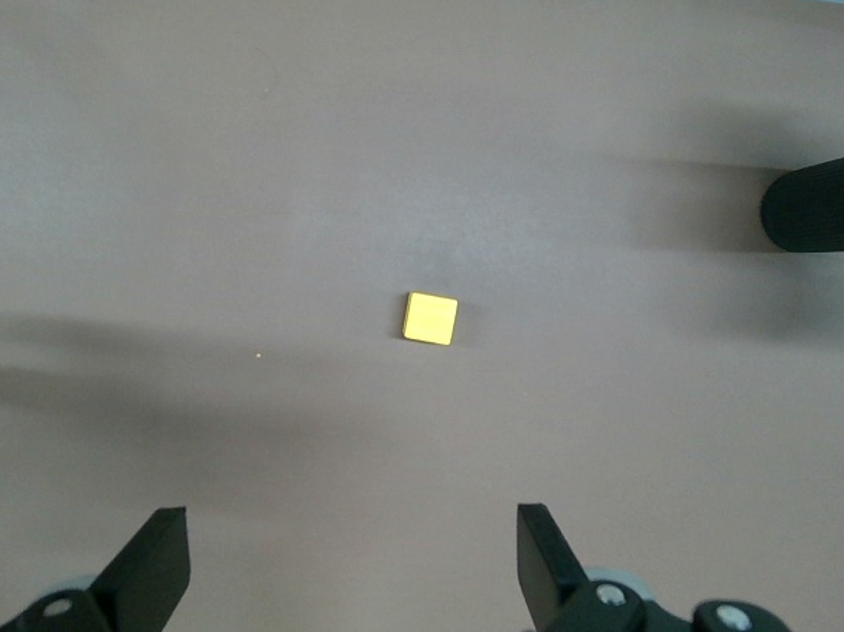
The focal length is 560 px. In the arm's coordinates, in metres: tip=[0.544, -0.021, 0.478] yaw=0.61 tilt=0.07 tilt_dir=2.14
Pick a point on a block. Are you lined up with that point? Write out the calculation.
Block: at (430, 319)
Going straight down, the gripper lands at: (376, 344)
Error right in the picture ≈ 0.059 m
Error up in the picture ≈ 0.031 m
Picture right, in the arm's axes = (cos(yaw), sin(yaw)) = (cos(0.61), sin(0.61)) = (0.820, 0.573)
Picture up, in the arm's axes = (-sin(yaw), cos(yaw)) = (-0.573, 0.820)
Move = error right × picture right + error up × picture up = 0.059 × (0.820, 0.573) + 0.031 × (-0.573, 0.820) = (0.031, 0.059) m
New position = tip + move = (0.544, -0.021) + (0.031, 0.059) = (0.575, 0.038) m
Distance to move = √(0.031² + 0.059²) = 0.067 m
Lined up (within 0.02 m)? 0.067 ≥ 0.02, so no
